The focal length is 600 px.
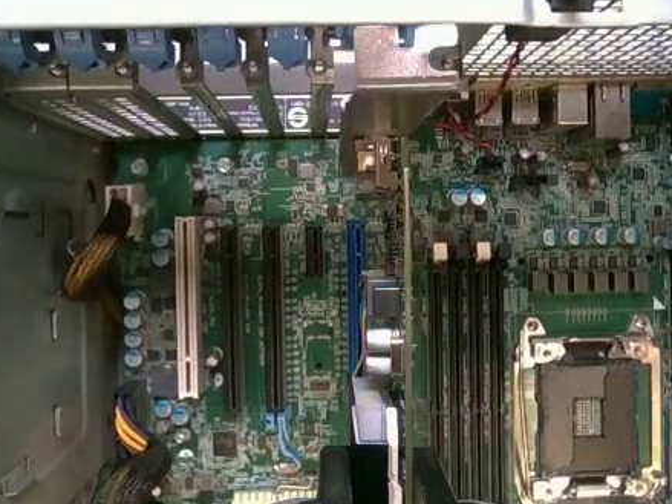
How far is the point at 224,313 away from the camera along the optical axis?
29.8 centimetres

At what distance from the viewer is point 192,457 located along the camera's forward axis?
299mm

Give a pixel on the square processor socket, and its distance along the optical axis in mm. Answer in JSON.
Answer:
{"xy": [591, 402], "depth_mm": 307}

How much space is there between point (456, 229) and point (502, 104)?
64mm

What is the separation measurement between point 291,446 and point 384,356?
17.3cm

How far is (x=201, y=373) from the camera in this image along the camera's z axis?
29.1 centimetres

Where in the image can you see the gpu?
(403, 304)

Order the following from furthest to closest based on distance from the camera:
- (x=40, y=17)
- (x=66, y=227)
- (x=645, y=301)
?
(x=645, y=301) > (x=66, y=227) > (x=40, y=17)

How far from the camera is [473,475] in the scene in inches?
11.92

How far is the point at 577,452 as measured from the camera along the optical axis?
306mm

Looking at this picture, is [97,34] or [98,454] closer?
[97,34]

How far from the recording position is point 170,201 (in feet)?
0.975

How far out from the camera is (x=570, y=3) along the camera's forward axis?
0.149 m

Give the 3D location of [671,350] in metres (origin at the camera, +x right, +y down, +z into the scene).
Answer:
(0.171, 0.050, 0.309)

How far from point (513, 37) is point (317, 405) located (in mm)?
199

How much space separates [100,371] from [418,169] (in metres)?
0.182

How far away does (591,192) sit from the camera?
0.304 m

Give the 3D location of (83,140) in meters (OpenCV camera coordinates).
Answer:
(-0.114, -0.051, 0.269)
